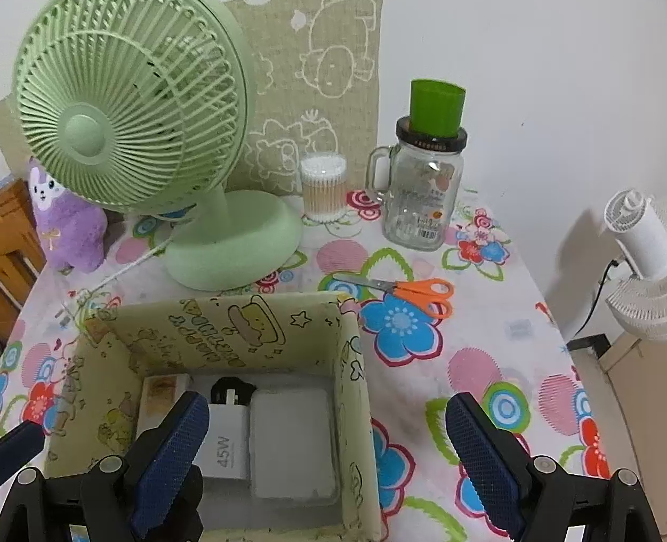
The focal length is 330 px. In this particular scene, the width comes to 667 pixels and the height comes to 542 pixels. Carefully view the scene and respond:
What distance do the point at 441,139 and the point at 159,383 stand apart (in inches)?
12.95

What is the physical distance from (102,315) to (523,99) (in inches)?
22.26

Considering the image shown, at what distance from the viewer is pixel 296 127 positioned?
402 millimetres

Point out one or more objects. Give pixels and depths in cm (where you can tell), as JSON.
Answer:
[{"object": "cotton swab tub", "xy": [323, 183], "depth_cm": 37.4}, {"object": "green desk fan", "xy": [131, 102], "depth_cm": 15.0}, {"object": "clear plastic case", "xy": [292, 435]}, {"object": "pale green fabric box", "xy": [356, 383], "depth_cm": 16.3}]

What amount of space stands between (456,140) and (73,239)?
46.7 centimetres

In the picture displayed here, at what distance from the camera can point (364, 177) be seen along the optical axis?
0.460m

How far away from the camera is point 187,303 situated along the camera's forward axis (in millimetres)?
202

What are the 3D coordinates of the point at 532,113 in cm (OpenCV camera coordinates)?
(30.3, -25.1, 39.4)

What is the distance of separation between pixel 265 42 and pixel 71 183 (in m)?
0.265

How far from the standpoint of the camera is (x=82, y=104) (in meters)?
0.142

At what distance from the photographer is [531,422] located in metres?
0.227

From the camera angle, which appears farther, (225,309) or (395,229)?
(395,229)

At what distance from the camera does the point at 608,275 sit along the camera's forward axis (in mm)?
440

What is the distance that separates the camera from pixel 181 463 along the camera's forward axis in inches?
3.19

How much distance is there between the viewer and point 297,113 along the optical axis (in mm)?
389

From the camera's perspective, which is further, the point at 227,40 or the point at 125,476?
the point at 227,40

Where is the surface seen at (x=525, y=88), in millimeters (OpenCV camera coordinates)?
(278, -275, 366)

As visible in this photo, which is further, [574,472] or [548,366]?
[548,366]
